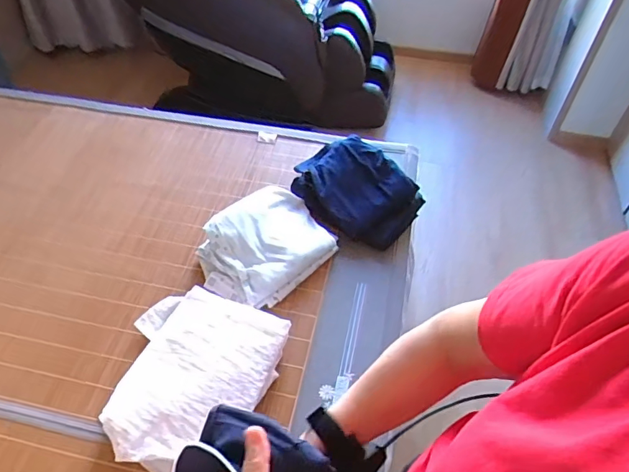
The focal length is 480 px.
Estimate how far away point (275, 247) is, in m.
1.016
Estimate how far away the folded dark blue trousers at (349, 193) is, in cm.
115.8
